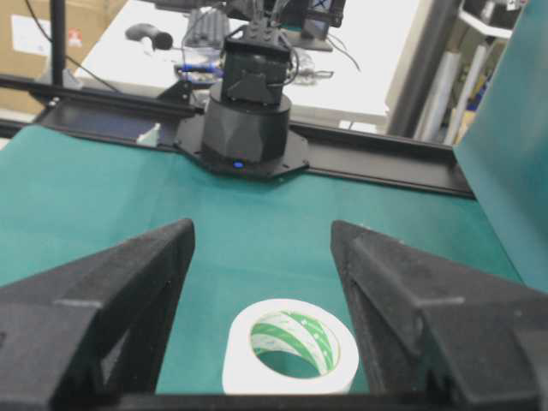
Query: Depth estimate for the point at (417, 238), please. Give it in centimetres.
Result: Roughly 72.2 cm from the viewpoint.
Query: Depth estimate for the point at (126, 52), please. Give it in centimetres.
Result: Roughly 129.6 cm from the viewpoint.
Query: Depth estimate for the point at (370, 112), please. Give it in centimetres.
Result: Roughly 124.1 cm from the viewpoint.
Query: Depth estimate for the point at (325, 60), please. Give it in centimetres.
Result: Roughly 151.8 cm from the viewpoint.
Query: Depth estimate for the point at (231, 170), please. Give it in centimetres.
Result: Roughly 75.5 cm from the viewpoint.
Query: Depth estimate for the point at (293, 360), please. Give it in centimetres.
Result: Roughly 49.9 cm from the viewpoint.
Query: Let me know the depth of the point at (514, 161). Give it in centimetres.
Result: The point at (514, 161) sits about 79.2 cm away.
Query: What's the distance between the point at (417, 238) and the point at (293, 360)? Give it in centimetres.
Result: ~29.8 cm
